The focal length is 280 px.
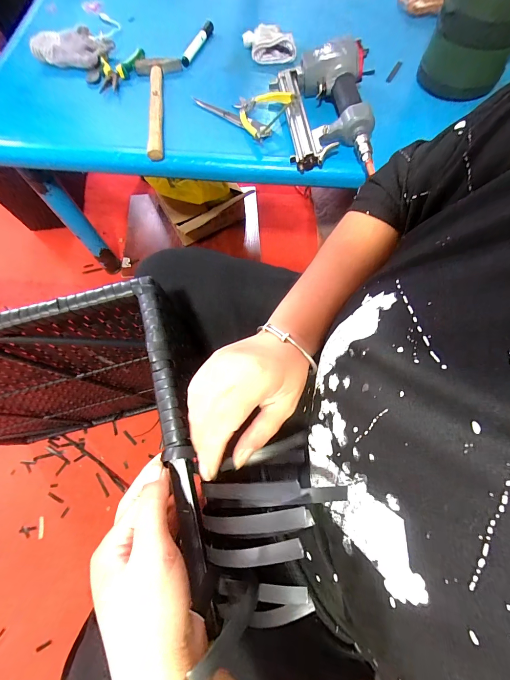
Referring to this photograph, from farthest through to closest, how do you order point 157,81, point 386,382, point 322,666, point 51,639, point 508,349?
point 51,639
point 157,81
point 322,666
point 386,382
point 508,349

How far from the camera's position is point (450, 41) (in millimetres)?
466

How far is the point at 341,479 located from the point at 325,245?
0.225 meters

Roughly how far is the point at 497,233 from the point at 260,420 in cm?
18.7

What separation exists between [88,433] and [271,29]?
43.60 inches

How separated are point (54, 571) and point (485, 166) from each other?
44.42 inches

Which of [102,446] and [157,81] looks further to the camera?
[102,446]

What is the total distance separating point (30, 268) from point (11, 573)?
3.205 ft

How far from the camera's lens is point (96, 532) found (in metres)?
0.755

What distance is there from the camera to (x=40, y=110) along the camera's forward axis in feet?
1.800

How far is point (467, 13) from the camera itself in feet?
1.414

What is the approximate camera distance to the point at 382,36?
58.8cm

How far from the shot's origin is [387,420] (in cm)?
16.4

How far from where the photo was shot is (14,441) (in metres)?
0.761

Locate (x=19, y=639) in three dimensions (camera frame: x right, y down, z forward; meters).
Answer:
(-0.576, 0.733, 0.684)

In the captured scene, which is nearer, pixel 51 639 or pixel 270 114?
pixel 270 114

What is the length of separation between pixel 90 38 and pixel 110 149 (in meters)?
0.327

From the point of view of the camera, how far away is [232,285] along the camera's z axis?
393 millimetres

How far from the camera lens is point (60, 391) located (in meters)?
0.541

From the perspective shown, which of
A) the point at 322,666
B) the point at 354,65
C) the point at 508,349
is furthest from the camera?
the point at 354,65

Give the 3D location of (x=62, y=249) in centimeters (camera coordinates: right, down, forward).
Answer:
(-75.0, -35.2, 109.0)

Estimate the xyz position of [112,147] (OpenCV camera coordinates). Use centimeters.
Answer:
(-27.0, -36.4, 52.7)

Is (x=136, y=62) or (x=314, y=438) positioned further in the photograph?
(x=136, y=62)
